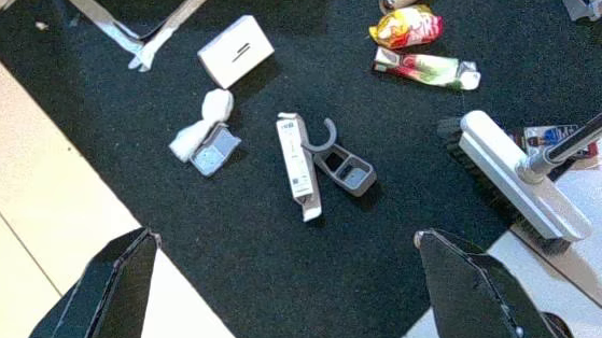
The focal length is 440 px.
To pick up the small white box at <241, 47>, how wide is it across? No need to be exact.
7 cm
What's the real length of the small white box at <241, 47>, longest dimension? No need to be exact.
11 cm
How far off is the grey clip at <351, 172> from whoever took this picture? No need to be exact.
65 cm
